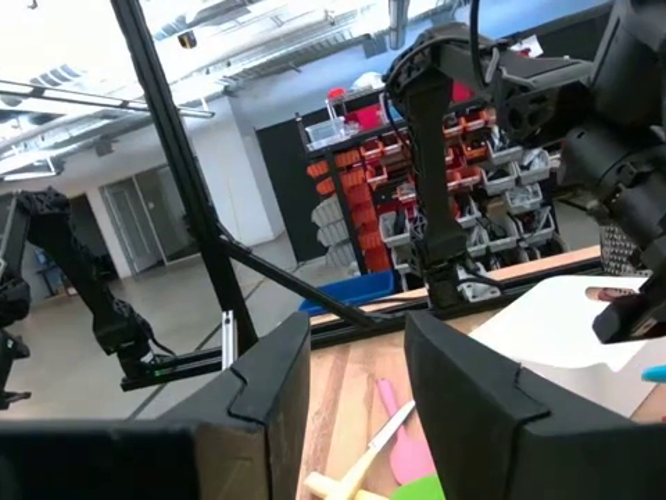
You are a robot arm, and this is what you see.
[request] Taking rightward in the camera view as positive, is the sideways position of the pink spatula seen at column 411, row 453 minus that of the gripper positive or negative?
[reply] Positive.
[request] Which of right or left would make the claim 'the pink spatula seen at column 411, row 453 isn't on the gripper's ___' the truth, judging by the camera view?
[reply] Left.
